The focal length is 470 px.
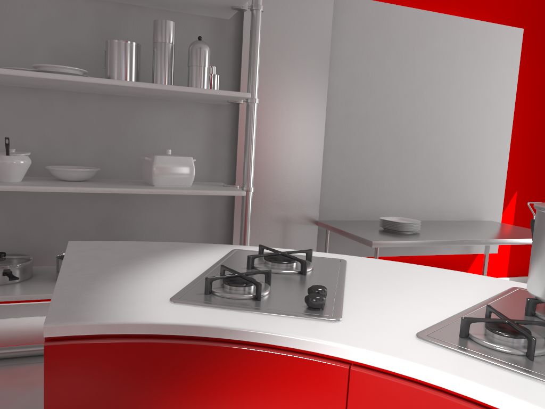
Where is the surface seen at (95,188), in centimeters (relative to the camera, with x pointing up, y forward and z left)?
(7, 224, 84)

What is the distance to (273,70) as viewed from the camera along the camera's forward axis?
118 inches

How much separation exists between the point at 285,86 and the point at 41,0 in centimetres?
146

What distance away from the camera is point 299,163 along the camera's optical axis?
123 inches

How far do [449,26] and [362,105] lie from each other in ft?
3.04

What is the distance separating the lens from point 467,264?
4.22 metres

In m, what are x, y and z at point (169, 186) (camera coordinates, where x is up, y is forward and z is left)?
(0.10, 2.51, 0.55)

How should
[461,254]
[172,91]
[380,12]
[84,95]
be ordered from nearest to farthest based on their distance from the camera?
[172,91] → [84,95] → [380,12] → [461,254]

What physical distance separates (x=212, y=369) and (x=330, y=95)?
272cm

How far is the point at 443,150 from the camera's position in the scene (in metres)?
3.60

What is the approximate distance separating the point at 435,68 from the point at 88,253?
10.1ft

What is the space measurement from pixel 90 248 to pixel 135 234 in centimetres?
175

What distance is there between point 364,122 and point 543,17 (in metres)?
2.18

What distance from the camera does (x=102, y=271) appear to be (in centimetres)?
99

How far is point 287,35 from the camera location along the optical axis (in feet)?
9.81

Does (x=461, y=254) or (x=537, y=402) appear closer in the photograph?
(x=537, y=402)

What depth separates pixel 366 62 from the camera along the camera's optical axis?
3.28 m

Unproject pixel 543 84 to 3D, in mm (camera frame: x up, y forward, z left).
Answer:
(1075, 4245, -2439)

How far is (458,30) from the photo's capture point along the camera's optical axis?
3.50m

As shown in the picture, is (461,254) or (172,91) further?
(461,254)

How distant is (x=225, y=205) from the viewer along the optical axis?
3067 mm

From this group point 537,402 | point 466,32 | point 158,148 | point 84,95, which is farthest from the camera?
point 466,32

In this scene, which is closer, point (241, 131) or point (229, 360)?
point (229, 360)
